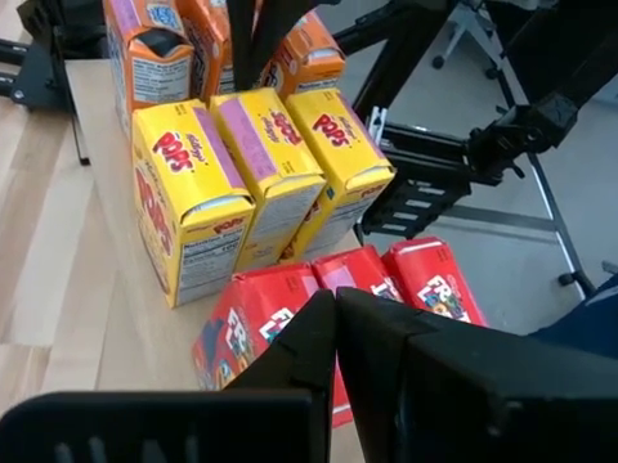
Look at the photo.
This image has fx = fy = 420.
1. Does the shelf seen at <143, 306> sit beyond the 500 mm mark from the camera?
nope
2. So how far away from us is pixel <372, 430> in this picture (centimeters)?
Around 6.8 cm.
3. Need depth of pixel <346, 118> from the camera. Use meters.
Roughly 0.266 m.
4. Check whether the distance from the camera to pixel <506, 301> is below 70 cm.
nope
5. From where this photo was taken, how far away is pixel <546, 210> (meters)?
Estimated at 2.096 m.
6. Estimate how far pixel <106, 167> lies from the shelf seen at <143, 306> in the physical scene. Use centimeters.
Close to 12.1 cm.
